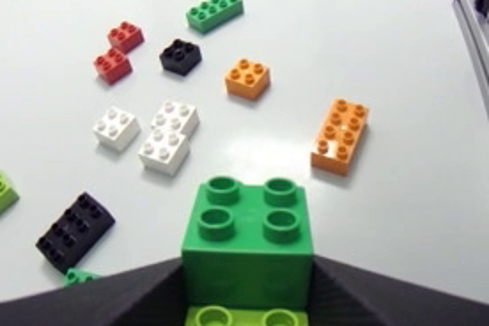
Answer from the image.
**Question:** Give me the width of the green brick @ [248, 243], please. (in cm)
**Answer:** Roughly 3 cm.

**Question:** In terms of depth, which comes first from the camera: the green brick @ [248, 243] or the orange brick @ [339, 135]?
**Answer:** The green brick.

